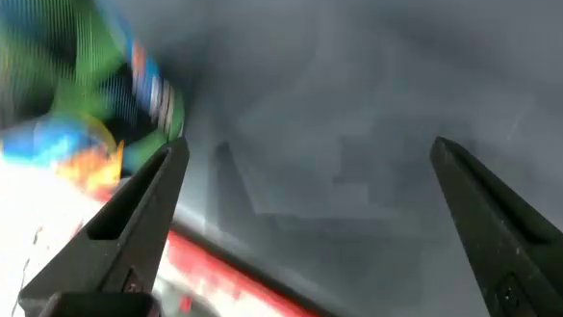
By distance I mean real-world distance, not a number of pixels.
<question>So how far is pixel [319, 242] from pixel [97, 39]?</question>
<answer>Around 118 mm</answer>
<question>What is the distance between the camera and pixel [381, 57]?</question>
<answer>Around 167 mm</answer>
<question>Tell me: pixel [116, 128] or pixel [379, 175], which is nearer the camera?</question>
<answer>Pixel [116, 128]</answer>
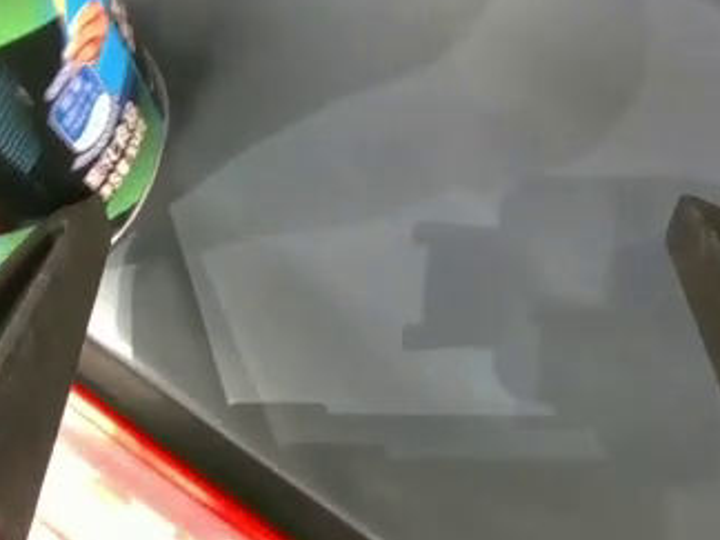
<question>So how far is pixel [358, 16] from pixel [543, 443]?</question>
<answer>Around 98 mm</answer>
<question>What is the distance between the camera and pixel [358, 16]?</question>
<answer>Around 159 mm</answer>
